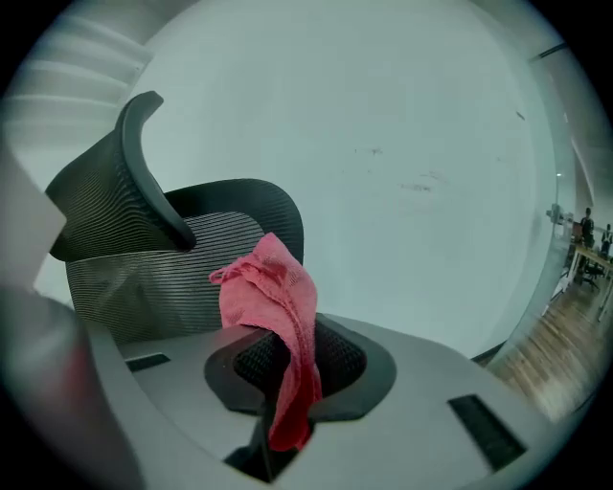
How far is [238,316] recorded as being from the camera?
0.093 m

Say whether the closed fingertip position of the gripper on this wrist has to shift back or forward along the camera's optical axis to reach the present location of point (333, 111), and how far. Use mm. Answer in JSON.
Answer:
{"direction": "forward", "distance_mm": 165}

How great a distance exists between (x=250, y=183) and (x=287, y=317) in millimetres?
129

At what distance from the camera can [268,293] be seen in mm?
96

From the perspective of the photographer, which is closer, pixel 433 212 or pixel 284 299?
pixel 284 299

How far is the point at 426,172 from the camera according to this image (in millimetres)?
279

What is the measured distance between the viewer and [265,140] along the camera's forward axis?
31.1cm

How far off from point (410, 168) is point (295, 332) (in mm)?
404

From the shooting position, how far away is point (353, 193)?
0.324 m

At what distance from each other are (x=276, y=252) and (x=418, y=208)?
379 mm

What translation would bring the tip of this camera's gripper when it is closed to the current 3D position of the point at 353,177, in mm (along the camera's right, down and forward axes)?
(117, -206, 207)

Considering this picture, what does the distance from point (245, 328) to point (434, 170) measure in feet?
1.550

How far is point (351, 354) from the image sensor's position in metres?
0.061

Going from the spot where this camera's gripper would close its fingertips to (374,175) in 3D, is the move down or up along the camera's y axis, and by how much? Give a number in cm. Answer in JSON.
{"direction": "up", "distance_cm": 21.1}

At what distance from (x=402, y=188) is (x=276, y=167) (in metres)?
0.313

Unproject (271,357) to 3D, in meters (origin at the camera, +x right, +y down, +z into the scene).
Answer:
(-0.022, 0.071, 0.074)

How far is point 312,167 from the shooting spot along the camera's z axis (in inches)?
12.57

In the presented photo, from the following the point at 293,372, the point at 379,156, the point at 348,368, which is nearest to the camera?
the point at 348,368

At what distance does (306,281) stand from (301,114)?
38.6 cm

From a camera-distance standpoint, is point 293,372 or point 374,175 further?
point 374,175

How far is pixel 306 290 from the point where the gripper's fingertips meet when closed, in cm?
2.3

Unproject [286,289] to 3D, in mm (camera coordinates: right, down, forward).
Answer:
(-14, 32, 96)

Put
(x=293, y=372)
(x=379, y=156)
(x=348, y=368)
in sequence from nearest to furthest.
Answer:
(x=348, y=368), (x=293, y=372), (x=379, y=156)

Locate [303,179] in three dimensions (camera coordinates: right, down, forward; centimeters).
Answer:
(-0.9, -15.2, 33.0)

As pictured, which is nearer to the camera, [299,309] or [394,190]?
[299,309]

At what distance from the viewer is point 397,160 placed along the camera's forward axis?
0.932 feet

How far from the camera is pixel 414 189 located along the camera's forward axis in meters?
0.298
